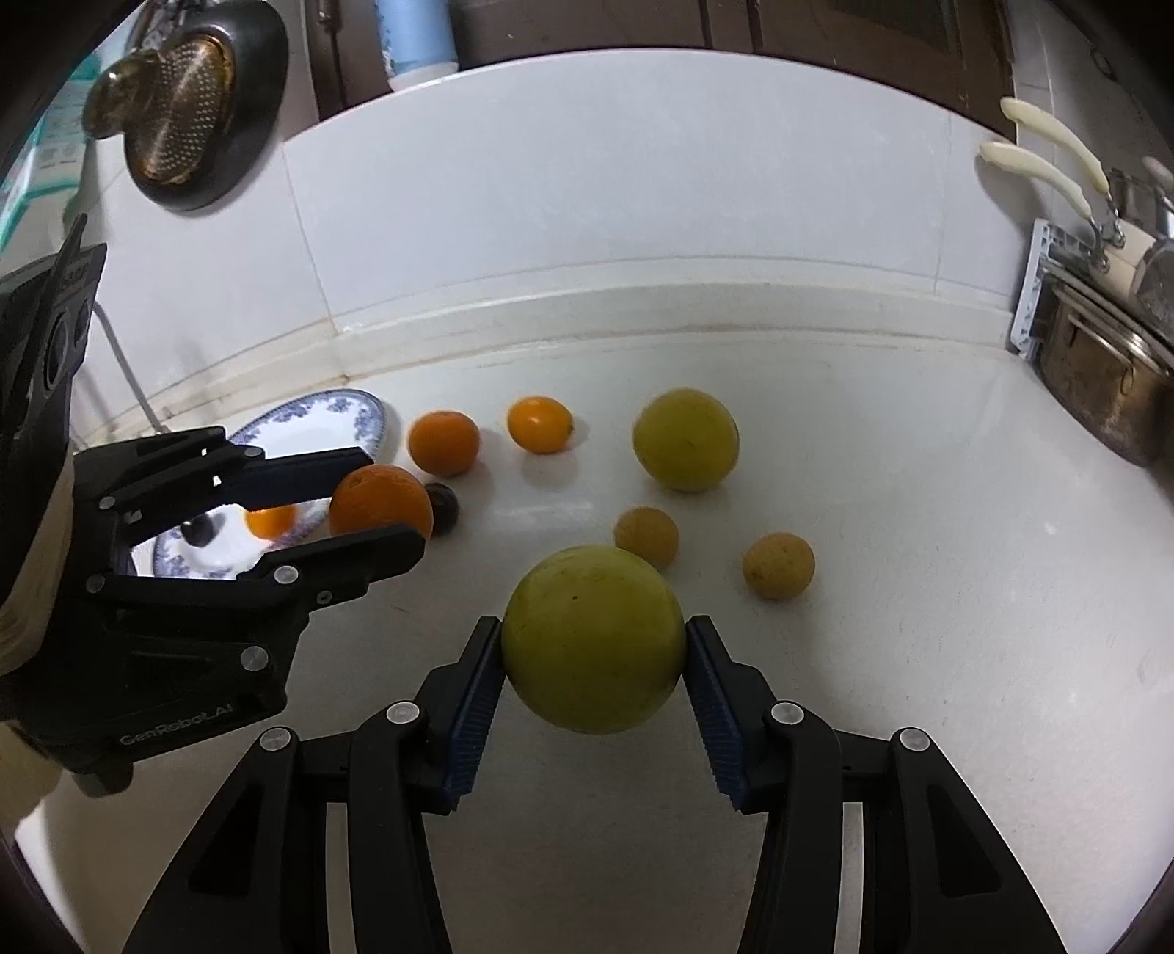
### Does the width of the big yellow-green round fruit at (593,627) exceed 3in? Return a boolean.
False

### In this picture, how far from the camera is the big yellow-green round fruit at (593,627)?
Approx. 3.8in.

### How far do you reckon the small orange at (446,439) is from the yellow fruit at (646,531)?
Approx. 4.6in.

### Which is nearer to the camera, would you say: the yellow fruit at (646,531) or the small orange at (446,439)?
The yellow fruit.

